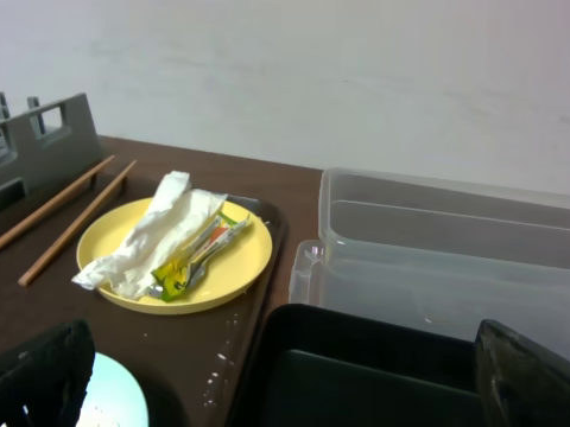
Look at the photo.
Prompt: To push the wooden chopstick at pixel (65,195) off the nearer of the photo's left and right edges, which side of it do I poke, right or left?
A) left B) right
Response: B) right

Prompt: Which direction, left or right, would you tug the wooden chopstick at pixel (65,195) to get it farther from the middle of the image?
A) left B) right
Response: A) left

